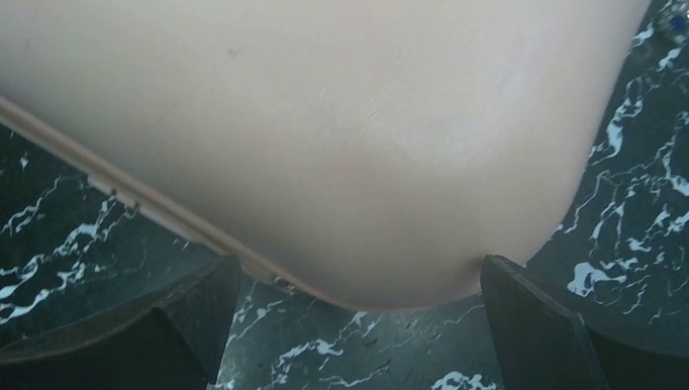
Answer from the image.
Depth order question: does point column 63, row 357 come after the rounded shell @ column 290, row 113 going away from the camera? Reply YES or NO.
NO
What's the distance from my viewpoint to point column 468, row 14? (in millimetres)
135 mm
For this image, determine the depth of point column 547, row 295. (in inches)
3.9 in
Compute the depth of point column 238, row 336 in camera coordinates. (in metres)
0.343 m
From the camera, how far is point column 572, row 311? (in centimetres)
9.0 cm
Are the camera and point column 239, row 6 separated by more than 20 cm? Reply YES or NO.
NO
